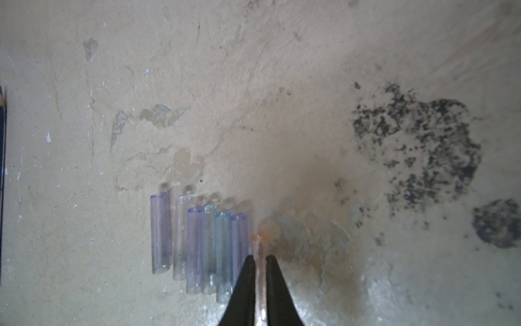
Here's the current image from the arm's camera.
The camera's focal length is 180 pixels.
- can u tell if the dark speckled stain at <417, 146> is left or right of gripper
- Right.
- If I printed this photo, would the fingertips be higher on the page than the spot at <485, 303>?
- Yes.
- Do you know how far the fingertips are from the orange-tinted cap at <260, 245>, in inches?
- Approx. 0.5 inches.
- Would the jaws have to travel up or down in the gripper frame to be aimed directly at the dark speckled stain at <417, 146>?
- Up.
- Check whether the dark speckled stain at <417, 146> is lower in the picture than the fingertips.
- No.
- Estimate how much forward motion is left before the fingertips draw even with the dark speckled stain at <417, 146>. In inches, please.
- Approx. 0.7 inches.
